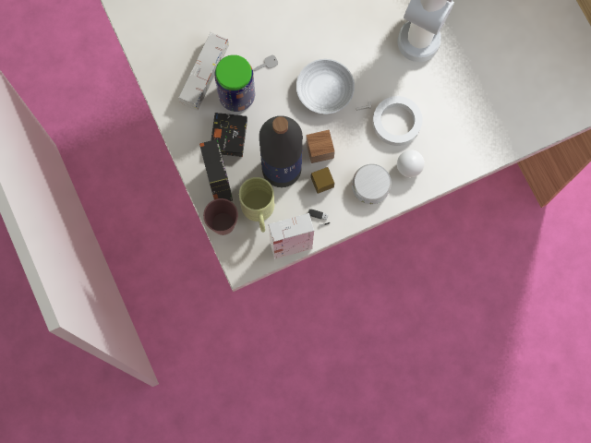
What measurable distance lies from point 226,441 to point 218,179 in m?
1.22

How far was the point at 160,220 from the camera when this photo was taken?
3210mm

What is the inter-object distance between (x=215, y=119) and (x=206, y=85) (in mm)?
82

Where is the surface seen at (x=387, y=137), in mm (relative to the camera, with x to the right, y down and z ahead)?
(204, -188, 2281)

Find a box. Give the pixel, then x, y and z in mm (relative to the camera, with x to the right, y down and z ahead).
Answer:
(203,71), at (-206, -336, 2298)

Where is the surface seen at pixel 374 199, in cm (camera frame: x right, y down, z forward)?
(17.2, -4.7, 223.9)

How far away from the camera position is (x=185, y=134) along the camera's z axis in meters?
2.31

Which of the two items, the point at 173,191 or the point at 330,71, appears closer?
the point at 330,71

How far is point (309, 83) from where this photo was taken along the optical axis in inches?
91.70

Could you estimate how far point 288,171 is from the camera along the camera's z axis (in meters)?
2.16

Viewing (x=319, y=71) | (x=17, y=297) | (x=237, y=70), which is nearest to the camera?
(x=237, y=70)

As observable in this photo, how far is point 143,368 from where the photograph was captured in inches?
112.08

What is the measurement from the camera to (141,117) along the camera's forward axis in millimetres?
3286

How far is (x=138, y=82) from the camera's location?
233.3 cm

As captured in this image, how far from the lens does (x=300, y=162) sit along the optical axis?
2187 millimetres

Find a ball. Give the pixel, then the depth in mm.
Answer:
(410,163), 2231 mm

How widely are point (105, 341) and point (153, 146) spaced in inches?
43.39

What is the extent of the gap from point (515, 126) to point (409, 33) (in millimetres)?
318

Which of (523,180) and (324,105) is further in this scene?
(523,180)
